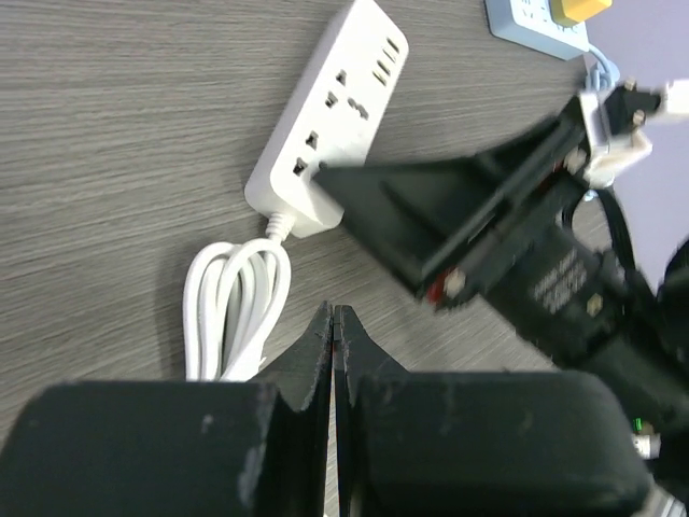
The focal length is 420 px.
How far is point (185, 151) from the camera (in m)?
0.221
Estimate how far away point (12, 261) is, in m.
0.172
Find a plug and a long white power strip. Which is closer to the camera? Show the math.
Plug: pixel (336, 107), depth ≈ 24.5 cm
Long white power strip: pixel (238, 282), depth ≈ 21.5 cm
Depths: 21.5 < 24.5
Closer: long white power strip
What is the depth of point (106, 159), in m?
0.198
